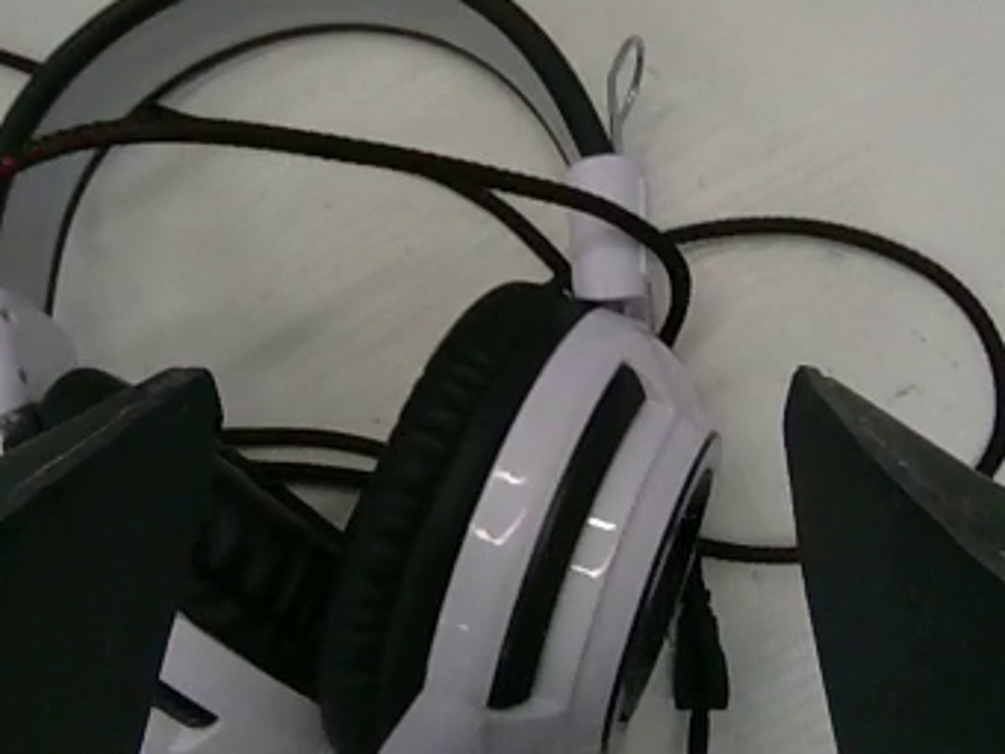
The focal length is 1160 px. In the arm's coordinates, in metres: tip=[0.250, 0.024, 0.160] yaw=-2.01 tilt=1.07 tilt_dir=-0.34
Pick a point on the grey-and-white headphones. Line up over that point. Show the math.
Grey-and-white headphones: at (458, 643)
Where the gripper would land: (555, 422)
Gap right in the picture ~ -0.015 m
Gap up in the picture ~ -0.036 m
Picture right, in the arm's axes = (cos(yaw), sin(yaw)) = (cos(-2.01), sin(-2.01)) = (-0.425, -0.905)
Picture up, in the arm's axes = (-sin(yaw), cos(yaw)) = (0.905, -0.425)
Move = gap right * picture right + gap up * picture up = -0.015 * (-0.425, -0.905) + (-0.036) * (0.905, -0.425) = (-0.026, 0.029) m
Goal = tip + move = (0.250, 0.024) + (-0.026, 0.029) = (0.224, 0.053) m
Length of the move = sqrt((-0.026)**2 + 0.029**2) = 0.039 m
Lined up to begin with (within 0.02 m)? 0.039 >= 0.02, so no
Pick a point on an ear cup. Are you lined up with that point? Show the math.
Ear cup: at (411, 522)
Where the gripper would land: (555, 422)
Gap right in the picture ~ -0.023 m
Gap up in the picture ~ -0.016 m
Picture right, in the arm's axes = (cos(yaw), sin(yaw)) = (cos(-2.01), sin(-2.01)) = (-0.425, -0.905)
Picture up, in the arm's axes = (-sin(yaw), cos(yaw)) = (0.905, -0.425)
Move = gap right * picture right + gap up * picture up = -0.023 * (-0.425, -0.905) + (-0.016) * (0.905, -0.425) = (-0.005, 0.028) m
Goal = tip + move = (0.250, 0.024) + (-0.005, 0.028) = (0.245, 0.052) m
Length of the move = sqrt((-0.005)**2 + 0.028**2) = 0.028 m
Lined up (within 0.02 m)? 0.028 >= 0.02, so no
